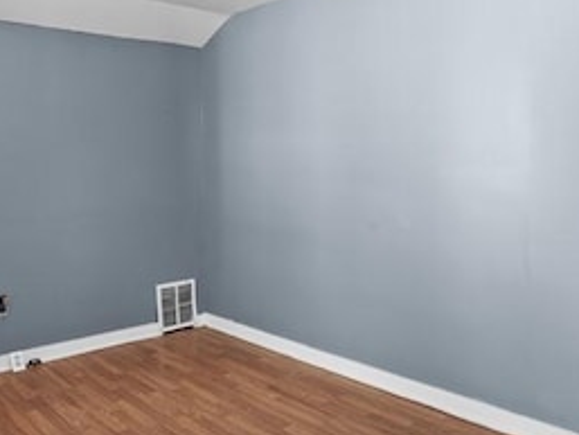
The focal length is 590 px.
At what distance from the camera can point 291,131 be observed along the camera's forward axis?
3.92m

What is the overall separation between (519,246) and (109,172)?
265 centimetres

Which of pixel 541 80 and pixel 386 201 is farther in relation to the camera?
pixel 386 201

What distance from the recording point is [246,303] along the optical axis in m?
4.36

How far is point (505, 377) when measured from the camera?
10.0ft

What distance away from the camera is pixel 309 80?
3.78 metres

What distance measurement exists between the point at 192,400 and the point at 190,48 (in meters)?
2.63

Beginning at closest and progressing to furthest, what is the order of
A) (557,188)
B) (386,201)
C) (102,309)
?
1. (557,188)
2. (386,201)
3. (102,309)

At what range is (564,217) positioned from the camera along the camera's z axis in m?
2.82

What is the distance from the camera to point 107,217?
13.4 ft

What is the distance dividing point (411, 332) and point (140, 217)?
206cm

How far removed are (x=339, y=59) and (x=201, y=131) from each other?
1.43 metres

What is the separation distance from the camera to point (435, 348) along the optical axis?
10.9 ft

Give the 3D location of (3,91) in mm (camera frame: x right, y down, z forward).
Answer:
(-1836, -807, 3488)

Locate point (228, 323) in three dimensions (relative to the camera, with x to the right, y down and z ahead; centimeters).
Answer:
(-50, 79, 451)

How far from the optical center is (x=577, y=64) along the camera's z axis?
272 cm

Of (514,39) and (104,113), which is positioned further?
(104,113)

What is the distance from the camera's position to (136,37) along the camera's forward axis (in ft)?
13.4

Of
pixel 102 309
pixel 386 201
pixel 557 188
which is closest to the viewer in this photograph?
pixel 557 188

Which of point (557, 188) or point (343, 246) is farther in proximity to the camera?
point (343, 246)

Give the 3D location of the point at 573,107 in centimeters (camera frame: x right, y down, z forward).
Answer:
(122, -50, 275)

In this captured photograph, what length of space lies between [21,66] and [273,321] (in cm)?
241

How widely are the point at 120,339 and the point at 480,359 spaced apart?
2.38 metres
